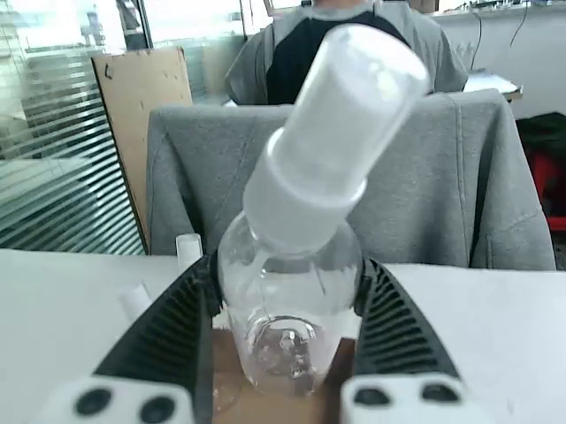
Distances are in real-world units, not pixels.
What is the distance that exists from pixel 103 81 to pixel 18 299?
72.8 centimetres

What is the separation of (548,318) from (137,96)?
45.52 inches

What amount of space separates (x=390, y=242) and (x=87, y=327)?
370 mm

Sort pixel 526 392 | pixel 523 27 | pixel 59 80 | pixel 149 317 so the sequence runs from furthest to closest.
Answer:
pixel 523 27
pixel 59 80
pixel 526 392
pixel 149 317

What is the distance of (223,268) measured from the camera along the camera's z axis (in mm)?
123

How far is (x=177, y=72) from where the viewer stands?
1419mm

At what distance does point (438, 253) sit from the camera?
514 millimetres

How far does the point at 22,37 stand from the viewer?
0.945 meters

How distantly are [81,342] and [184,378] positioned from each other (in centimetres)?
41.0

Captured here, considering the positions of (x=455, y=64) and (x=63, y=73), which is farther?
(x=63, y=73)

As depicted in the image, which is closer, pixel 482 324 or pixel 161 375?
pixel 161 375

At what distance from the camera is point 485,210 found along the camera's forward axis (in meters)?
0.482

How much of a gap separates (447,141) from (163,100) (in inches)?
43.43

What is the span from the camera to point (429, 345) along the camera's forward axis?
0.291 ft

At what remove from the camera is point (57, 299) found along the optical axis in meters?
0.506

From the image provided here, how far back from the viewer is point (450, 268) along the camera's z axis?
51.4cm

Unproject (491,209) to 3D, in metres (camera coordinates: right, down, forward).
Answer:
(0.239, -0.003, 0.477)

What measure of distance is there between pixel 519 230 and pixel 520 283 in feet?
0.204

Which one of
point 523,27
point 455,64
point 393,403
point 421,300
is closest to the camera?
point 393,403

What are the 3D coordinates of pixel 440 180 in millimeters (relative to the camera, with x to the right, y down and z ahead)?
(174, -37, 465)

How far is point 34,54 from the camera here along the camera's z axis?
97.8 centimetres

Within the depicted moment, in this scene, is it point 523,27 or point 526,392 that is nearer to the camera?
point 526,392

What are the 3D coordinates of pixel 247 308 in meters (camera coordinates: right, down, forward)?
(-0.014, 0.030, 0.123)
